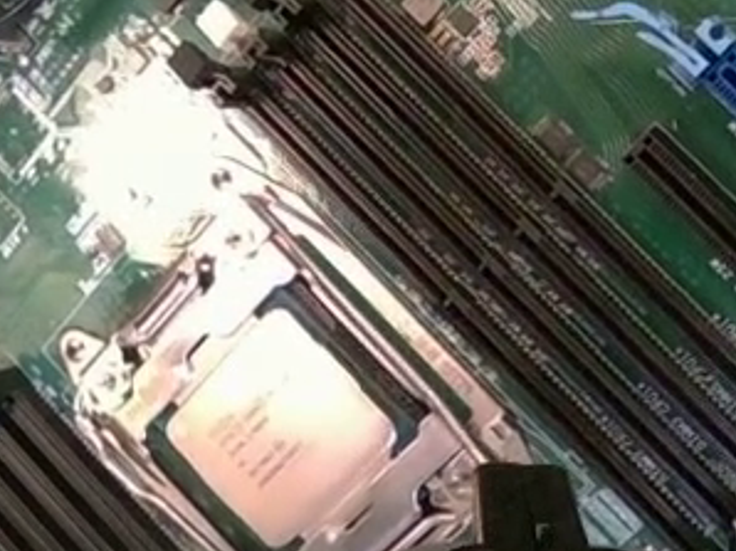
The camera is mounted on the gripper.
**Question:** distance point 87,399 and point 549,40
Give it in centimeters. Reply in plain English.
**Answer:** As the crow flies, point 87,399 to point 549,40 is 13.3 centimeters.

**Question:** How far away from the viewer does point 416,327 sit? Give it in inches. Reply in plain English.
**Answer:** The depth of point 416,327 is 7.9 inches.

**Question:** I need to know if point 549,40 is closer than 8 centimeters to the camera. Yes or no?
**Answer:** No.

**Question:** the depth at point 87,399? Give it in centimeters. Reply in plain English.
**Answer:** Along the camera's viewing axis, point 87,399 is 23.1 centimeters out.

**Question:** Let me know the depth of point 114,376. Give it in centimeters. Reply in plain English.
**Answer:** From where the picture was taken, point 114,376 is about 22.4 centimeters away.

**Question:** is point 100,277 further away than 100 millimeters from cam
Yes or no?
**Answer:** Yes.

